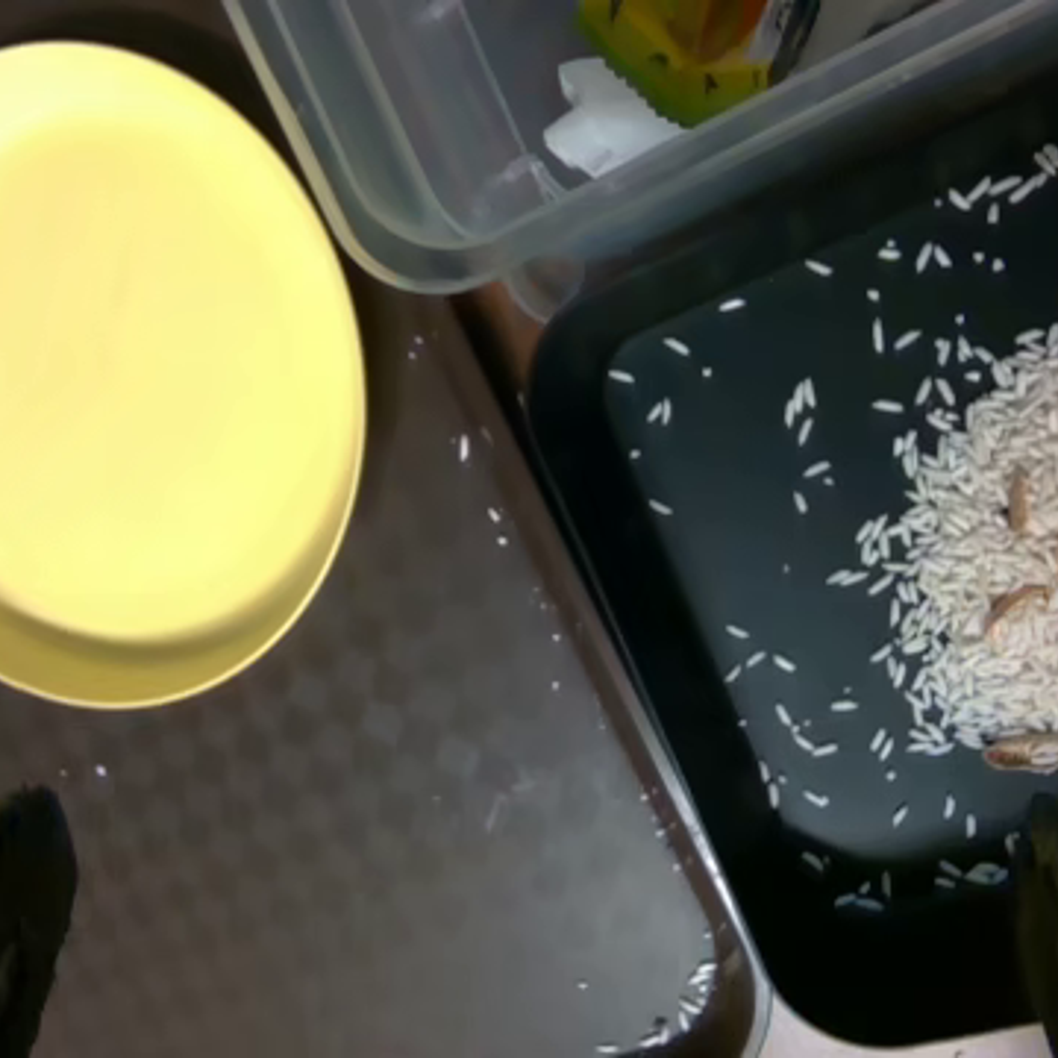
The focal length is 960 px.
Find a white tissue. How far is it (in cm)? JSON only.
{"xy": [609, 119], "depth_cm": 19.9}
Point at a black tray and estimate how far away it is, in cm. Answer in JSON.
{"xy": [777, 824], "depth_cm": 25.4}
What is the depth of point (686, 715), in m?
0.252
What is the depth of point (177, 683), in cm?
28.7
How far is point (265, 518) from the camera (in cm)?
27.8
